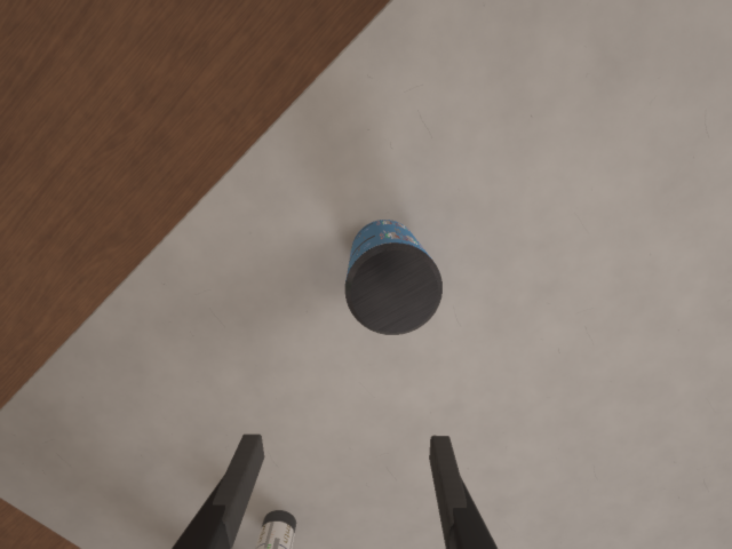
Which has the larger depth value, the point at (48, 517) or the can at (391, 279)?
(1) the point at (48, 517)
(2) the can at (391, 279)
1
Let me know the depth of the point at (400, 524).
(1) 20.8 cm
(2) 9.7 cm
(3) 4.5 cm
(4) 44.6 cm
4
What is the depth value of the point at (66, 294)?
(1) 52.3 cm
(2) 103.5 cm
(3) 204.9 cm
2
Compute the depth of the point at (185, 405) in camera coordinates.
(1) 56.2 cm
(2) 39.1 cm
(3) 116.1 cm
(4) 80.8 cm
2
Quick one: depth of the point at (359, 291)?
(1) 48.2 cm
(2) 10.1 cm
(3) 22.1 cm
3
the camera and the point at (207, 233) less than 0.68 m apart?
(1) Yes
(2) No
1
